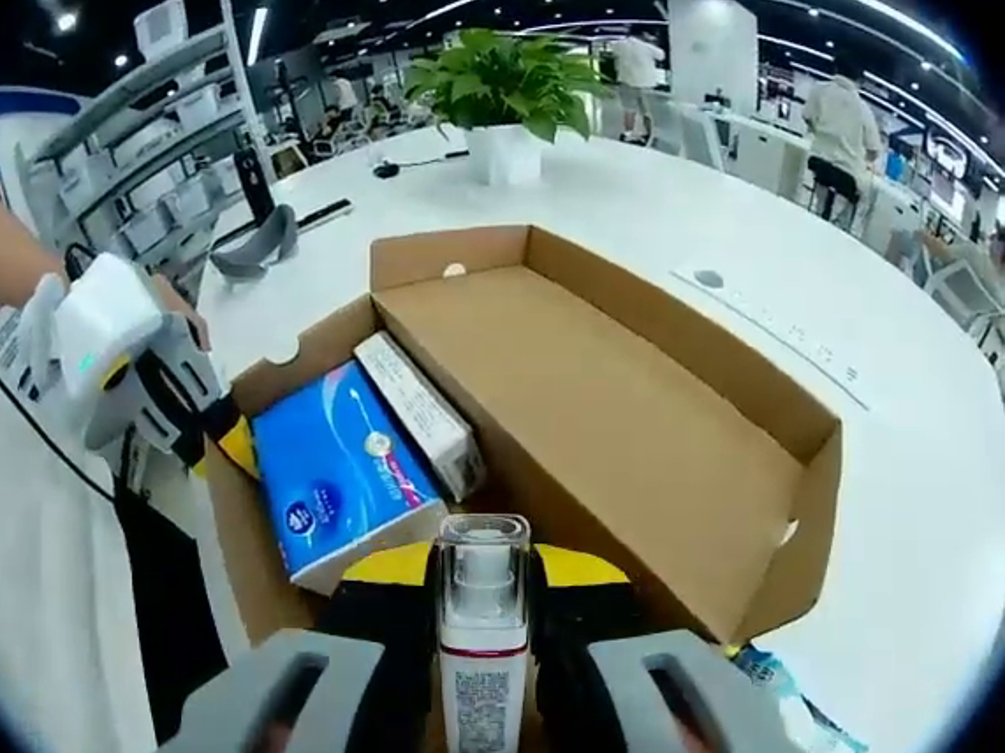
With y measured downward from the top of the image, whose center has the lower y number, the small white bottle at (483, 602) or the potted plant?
The potted plant
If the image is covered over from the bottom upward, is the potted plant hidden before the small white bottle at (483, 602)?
No
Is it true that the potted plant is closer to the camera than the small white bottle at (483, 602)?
No
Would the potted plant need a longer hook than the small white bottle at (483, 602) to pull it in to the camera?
Yes
